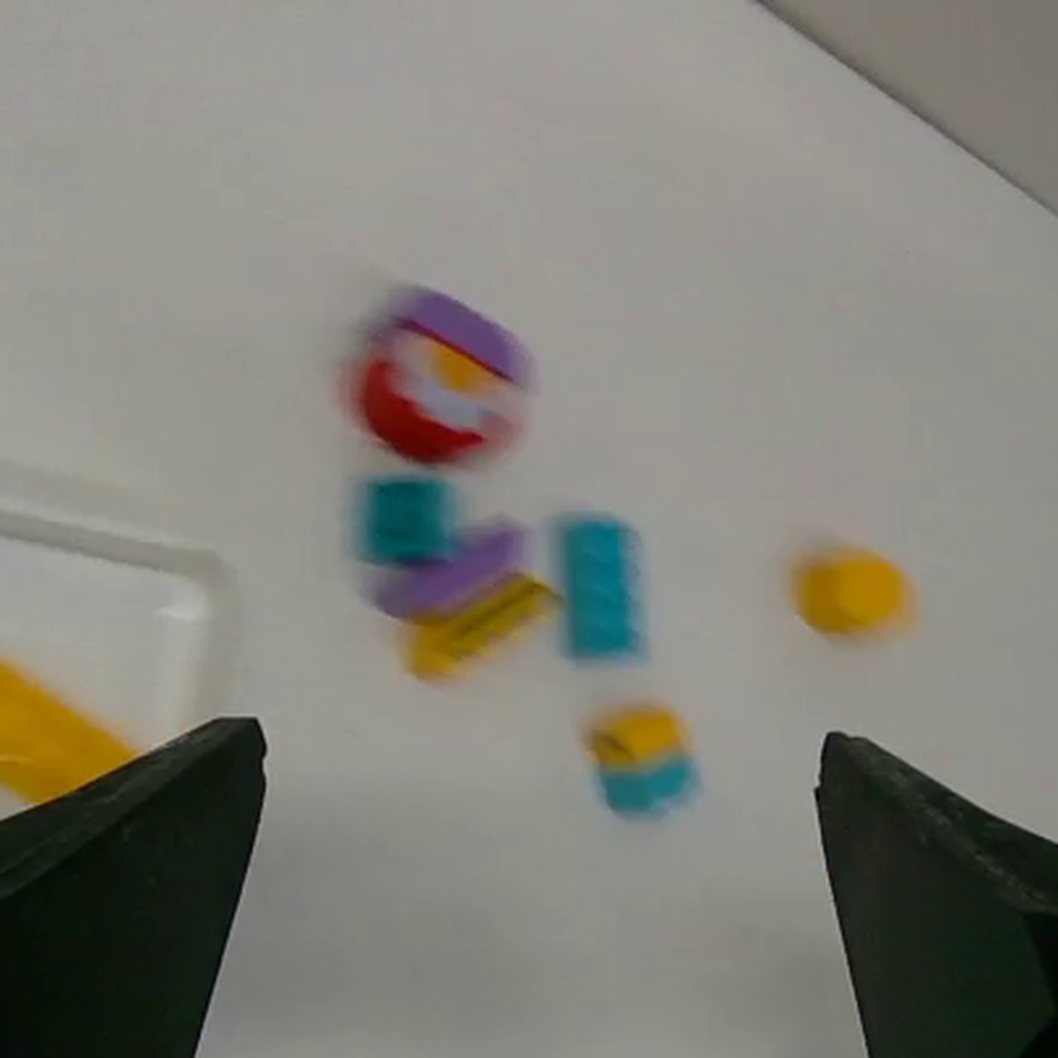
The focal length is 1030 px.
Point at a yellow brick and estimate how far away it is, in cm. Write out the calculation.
Location: (6, 728)
Edges: (2, 782), (60, 699)
Size in pixels = sqrt((60 - 2)**2 + (782 - 699)**2) = 101 px
Physical size ~ 3.2 cm
Distance = focal length * physical size / size in pixels = 1030 * 3.2 / 101 = 32.6 cm
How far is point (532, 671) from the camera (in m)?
0.465
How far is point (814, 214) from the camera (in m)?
0.645
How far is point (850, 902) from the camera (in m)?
0.131
